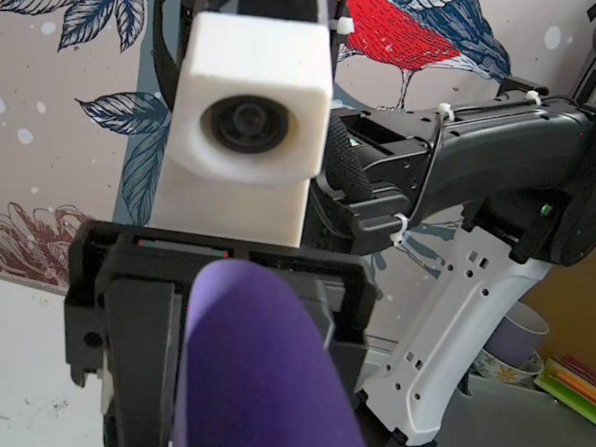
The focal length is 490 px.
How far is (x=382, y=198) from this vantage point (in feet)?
0.907

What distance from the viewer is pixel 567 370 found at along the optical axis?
3.108 feet

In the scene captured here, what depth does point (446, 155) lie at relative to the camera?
32.8 centimetres

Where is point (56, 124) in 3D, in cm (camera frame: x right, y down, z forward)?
(-35.5, -13.7, 66.5)

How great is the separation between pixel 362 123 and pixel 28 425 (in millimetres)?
471

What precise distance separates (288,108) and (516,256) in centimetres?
40.4

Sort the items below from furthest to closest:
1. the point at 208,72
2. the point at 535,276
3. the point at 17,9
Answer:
1. the point at 17,9
2. the point at 535,276
3. the point at 208,72

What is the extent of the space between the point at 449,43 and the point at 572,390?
1.885ft

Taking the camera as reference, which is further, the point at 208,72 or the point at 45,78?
the point at 45,78

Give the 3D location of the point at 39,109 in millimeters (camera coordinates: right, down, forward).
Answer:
(-376, -155, 651)

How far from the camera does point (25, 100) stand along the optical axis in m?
0.642

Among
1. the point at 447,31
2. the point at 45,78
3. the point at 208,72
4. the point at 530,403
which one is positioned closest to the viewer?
the point at 208,72

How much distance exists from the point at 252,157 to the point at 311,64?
0.082ft

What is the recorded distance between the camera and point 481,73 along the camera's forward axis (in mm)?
736

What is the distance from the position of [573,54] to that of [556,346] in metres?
0.493

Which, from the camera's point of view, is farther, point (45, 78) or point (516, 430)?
point (516, 430)

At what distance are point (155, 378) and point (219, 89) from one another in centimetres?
7.2

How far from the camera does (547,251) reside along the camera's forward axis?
46.1 centimetres

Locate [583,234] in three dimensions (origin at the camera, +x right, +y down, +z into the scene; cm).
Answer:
(21.9, 0.6, 45.6)

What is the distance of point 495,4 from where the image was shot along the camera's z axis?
2.296 ft

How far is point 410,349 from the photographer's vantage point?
0.511 metres

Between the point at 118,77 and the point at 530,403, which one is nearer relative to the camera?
the point at 118,77

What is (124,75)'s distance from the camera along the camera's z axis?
0.652 metres
